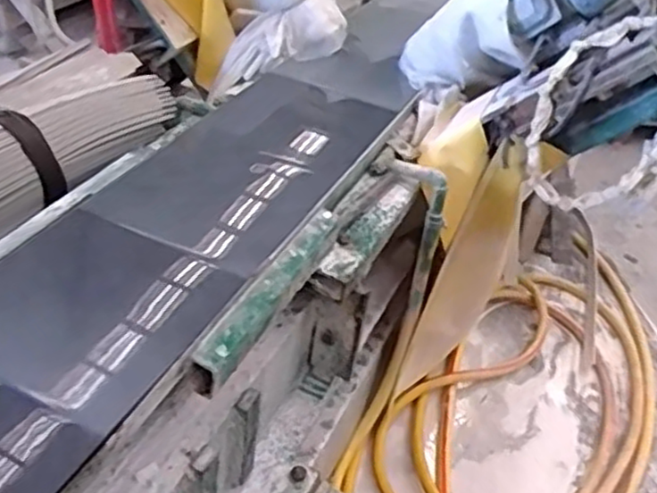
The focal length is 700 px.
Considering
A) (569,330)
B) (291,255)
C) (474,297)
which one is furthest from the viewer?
(569,330)

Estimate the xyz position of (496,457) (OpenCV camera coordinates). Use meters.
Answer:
(0.407, 0.512, 1.721)

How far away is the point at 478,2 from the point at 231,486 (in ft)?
3.40

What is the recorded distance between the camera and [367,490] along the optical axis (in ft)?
5.17

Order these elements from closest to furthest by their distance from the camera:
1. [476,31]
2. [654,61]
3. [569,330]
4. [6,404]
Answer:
[6,404]
[654,61]
[476,31]
[569,330]

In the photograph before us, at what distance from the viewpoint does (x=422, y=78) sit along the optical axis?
58.63 inches

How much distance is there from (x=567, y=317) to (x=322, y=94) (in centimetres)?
115.8

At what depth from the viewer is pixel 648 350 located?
206.9 centimetres

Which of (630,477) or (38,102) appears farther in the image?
(630,477)

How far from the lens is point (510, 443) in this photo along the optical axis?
1.77 meters

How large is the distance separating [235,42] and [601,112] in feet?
2.50

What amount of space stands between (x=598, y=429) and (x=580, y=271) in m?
0.62

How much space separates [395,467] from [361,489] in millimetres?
100

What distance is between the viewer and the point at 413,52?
1544mm

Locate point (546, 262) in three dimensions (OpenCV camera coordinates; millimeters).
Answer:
(707, 51, 2312)

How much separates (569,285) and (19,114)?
172.1cm

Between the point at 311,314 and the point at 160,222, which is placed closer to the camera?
the point at 160,222

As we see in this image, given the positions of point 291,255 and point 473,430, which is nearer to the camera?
point 291,255

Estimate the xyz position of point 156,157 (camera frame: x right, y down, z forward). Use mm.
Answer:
(-291, -150, 1170)

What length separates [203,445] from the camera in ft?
3.05

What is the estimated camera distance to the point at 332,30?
5.176 ft

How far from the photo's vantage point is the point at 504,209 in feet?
4.68

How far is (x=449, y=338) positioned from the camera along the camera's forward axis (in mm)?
1727
